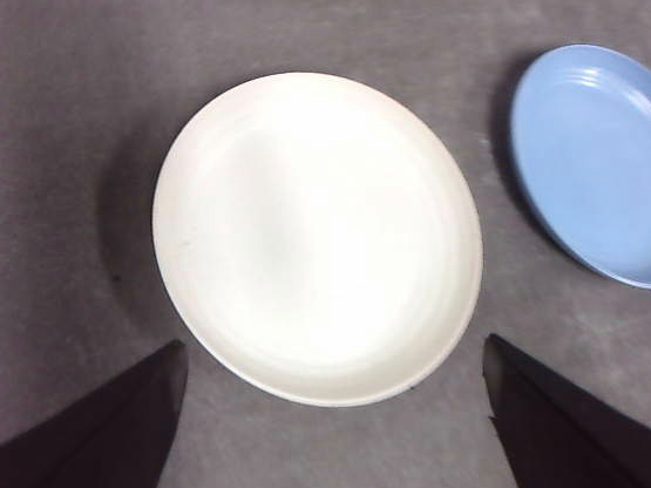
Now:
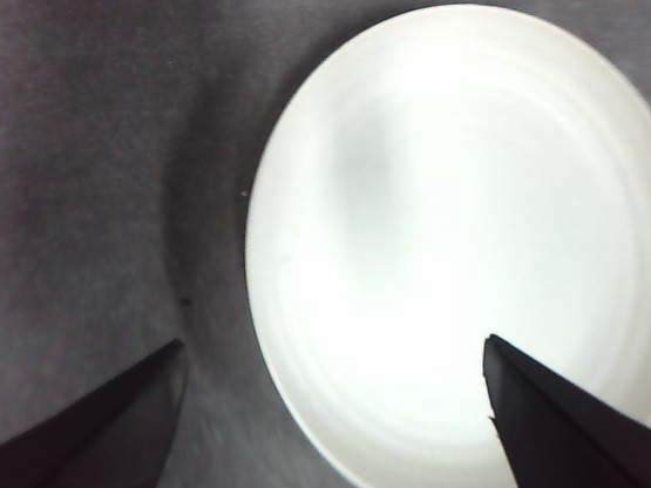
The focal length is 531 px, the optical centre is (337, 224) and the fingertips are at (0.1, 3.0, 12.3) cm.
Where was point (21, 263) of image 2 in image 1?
out of view
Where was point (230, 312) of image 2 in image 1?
[149, 284]
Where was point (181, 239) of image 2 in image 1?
[111, 237]
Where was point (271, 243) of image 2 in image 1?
[173, 233]
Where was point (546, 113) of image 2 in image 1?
[368, 141]
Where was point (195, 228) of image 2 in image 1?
[121, 229]
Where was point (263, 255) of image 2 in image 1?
[167, 241]
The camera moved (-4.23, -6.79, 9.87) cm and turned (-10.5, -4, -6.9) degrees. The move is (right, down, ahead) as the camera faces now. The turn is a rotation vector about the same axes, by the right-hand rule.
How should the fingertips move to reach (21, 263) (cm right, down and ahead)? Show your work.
In image 1: out of view, so can't triangulate
Depth ~ 18.8 cm
Right of the camera = (x - centre x) * depth / focal length = (21 - 337) * 18.8 / 531 = -11.2 cm
Down from the camera = (y - centre y) * depth / focal length = (263 - 224) * 18.8 / 531 = 1.4 cm
From the fingertips = (right, down, depth) - fingertips = (-11.2, 1.4, 18.8) - (0.1, 3.0, 12.3) = (-11.3, -1.6, 6.5) cm
Between the fingers? no
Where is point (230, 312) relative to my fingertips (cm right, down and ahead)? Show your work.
In image 1: (149, 284)
Lens distortion: small
Without the rotation = (149, 284) rotated by (10.5, 4, 6.9) degrees = (190, 166)
Disparity in y = 166 - 312 = -146 px
Pixels from centre = 166 - 224 = -58 px
Depth = (focal length * move down - pixels from centre * move ahead) / disparity = (531 * (-6.79) - (-58) * 9.87) / (-146) = (-3605.49 - (-572.46)) / (-146) = -3033.03 / (-146) = 20.8 cm
Right of the camera = (x - centre x) * depth / focal length = (230 - 337) * 20.8 / 531 = -4.2 cm
Down from the camera = (y - centre y) * depth / focal length = (312 - 224) * 20.8 / 531 = 3.4 cm
From the fingertips = (right, down, depth) - fingertips = (-4.2, 3.4, 20.8) - (0.1, 3.0, 12.3) = (-4.3, 0.4, 8.5) cm
Between the fingers? no
